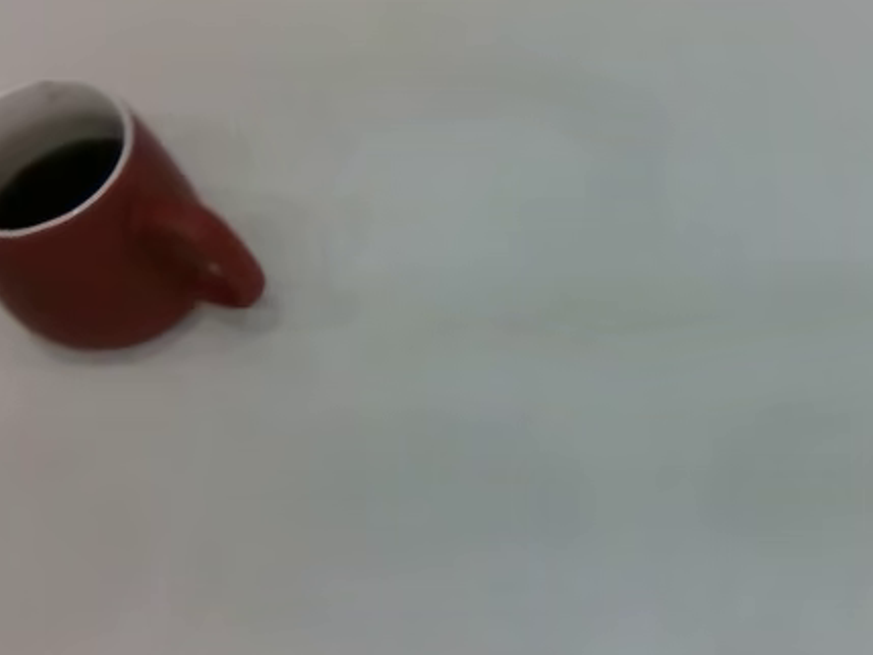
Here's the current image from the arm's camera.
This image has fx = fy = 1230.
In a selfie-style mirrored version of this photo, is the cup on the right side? yes
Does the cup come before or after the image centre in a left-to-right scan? before
